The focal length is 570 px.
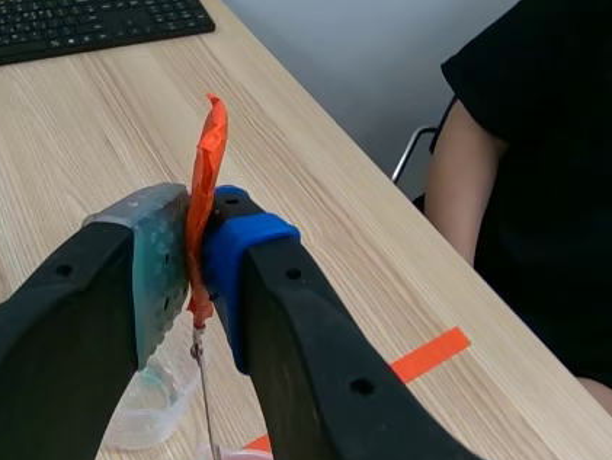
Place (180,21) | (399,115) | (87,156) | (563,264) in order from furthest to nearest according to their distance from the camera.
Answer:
(399,115) > (180,21) > (563,264) > (87,156)

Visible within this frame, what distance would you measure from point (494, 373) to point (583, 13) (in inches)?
14.66

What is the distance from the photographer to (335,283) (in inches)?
21.28

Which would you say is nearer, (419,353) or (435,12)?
(419,353)

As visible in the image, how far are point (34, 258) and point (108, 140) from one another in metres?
0.162

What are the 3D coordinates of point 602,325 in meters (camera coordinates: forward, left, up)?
(0.666, -0.327, -0.104)

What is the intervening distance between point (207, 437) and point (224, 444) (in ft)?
0.046

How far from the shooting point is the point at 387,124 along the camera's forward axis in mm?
1012

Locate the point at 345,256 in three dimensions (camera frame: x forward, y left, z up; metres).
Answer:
(0.563, -0.037, -0.025)

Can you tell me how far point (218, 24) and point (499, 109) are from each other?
0.385 metres

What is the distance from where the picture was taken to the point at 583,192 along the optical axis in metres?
0.633

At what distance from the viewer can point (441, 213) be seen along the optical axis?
731 mm

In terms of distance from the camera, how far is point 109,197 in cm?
54.1

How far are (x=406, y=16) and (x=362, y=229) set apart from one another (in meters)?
0.429

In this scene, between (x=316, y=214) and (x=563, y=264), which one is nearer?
(x=316, y=214)

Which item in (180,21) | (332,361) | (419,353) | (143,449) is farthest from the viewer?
(180,21)

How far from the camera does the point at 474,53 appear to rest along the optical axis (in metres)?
0.688

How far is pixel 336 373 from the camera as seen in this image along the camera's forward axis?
7.1cm

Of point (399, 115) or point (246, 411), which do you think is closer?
point (246, 411)

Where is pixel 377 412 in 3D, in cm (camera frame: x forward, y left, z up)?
(6.5, -0.8, -2.0)

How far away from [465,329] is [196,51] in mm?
465

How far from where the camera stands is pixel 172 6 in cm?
74.3

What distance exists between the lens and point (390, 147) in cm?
105.0
